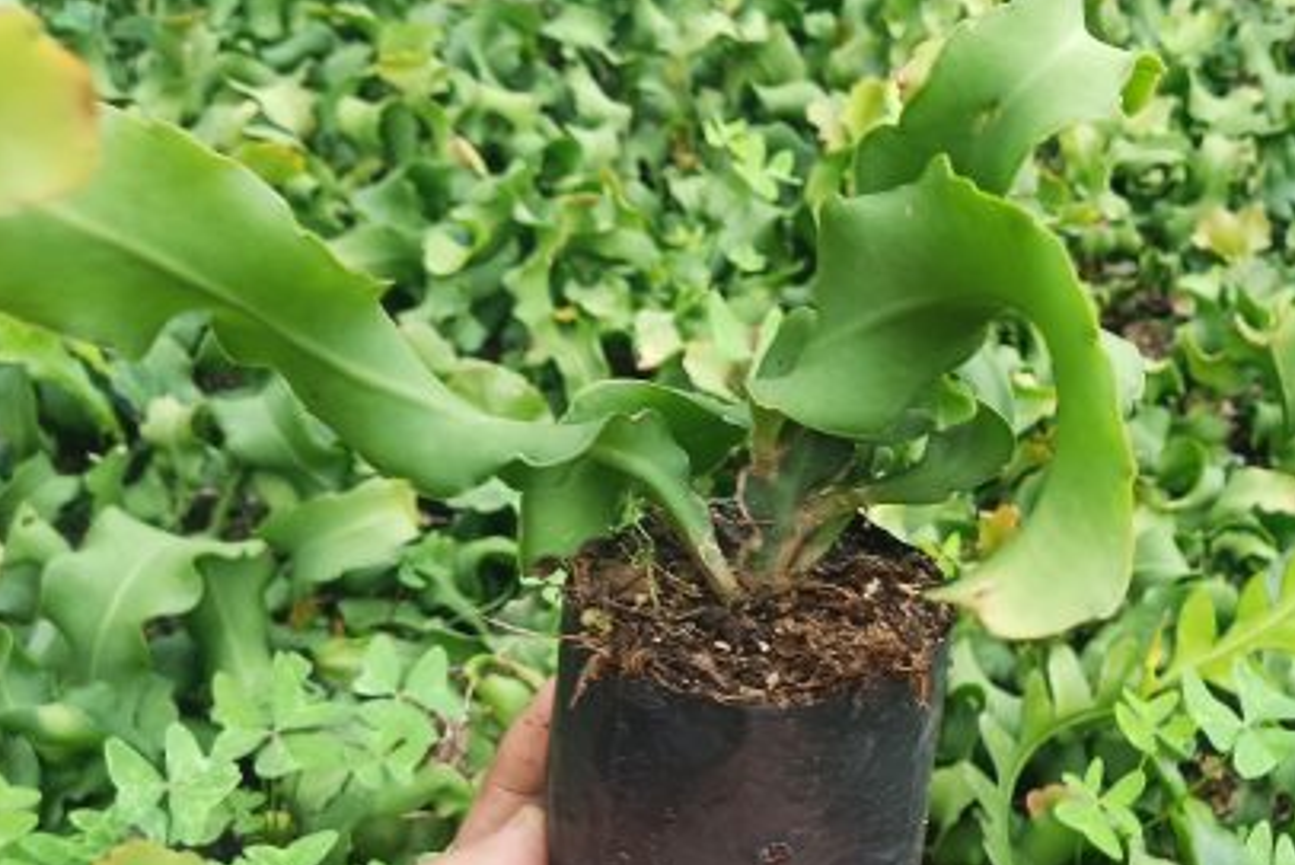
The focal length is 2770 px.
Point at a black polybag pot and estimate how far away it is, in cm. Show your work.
Pixel: (744, 809)
Opposite edges: (550, 777), (923, 837)
Size in the image = √((923 - 550)² + (837 - 777)²) = 378 px
Physical size ≈ 7.2 cm
Depth = focal length × physical size / size in the image = 2770 × 7.2 / 378 = 52.8 cm
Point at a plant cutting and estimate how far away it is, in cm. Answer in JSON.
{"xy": [658, 477], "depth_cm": 51.6}
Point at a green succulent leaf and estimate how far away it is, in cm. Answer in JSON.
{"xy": [167, 253], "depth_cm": 47.9}
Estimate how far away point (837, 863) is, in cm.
53.7
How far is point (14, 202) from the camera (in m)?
0.452
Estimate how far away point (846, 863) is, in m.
0.538
